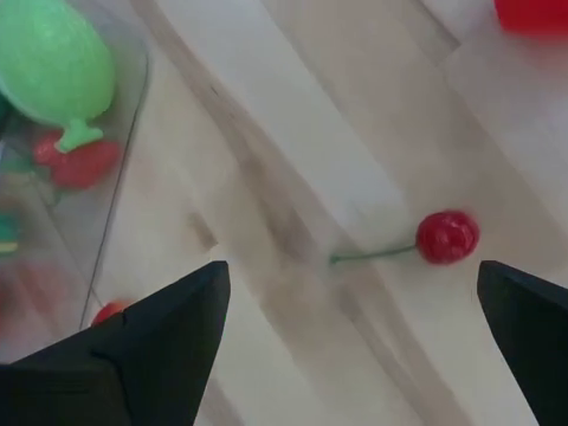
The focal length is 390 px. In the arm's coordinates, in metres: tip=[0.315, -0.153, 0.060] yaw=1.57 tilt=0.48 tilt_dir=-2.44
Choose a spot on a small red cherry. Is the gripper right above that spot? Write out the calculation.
Small red cherry: pixel (446, 237)
Going straight down, the gripper lands at: (399, 253)
Offset right in the picture ≈ 0.021 m
Offset up in the picture ≈ 0.008 m
Picture right, in the arm's axes = (cos(yaw), sin(yaw)) = (cos(1.57), sin(1.57)) = (0.001, 1.000)
Picture up, in the arm's axes = (-sin(yaw), cos(yaw)) = (-1.000, 0.001)
Move = offset right × picture right + offset up × picture up = 0.021 × (0.001, 1.000) + 0.008 × (-1.000, 0.001) = (-0.008, 0.021) m
Goal = tip + move = (0.315, -0.153) + (-0.008, 0.021) = (0.307, -0.132) m
Distance to move = √((-0.008)² + 0.021²) = 0.022 m
Lined up (within 0.02 m)? 0.022 ≥ 0.02, so no
